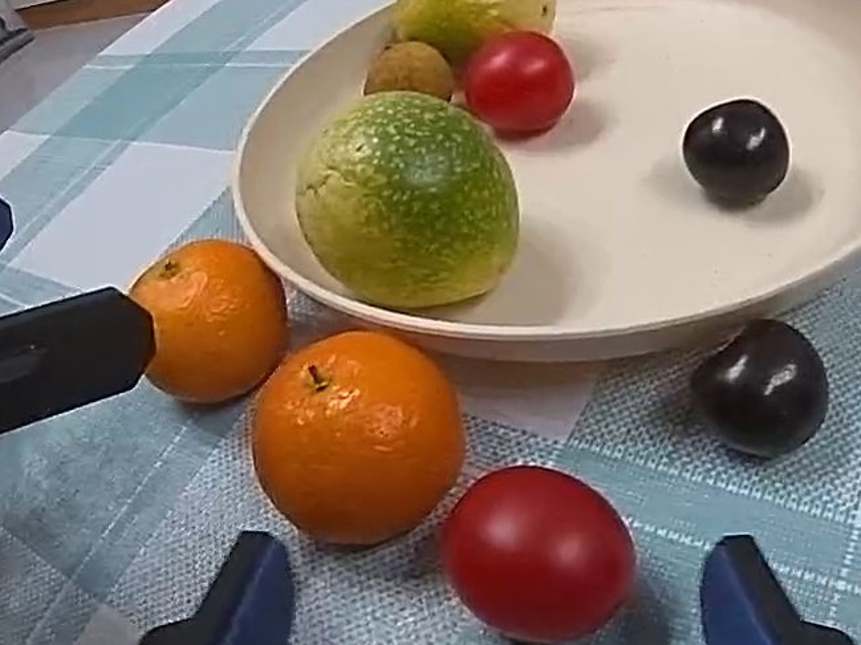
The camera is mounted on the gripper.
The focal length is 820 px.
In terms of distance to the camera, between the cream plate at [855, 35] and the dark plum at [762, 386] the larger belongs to the cream plate.
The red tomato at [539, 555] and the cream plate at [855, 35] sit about 19.1 cm from each other.
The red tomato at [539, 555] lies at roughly 12.3 cm from the camera.
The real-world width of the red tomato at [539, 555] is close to 3.2 cm.
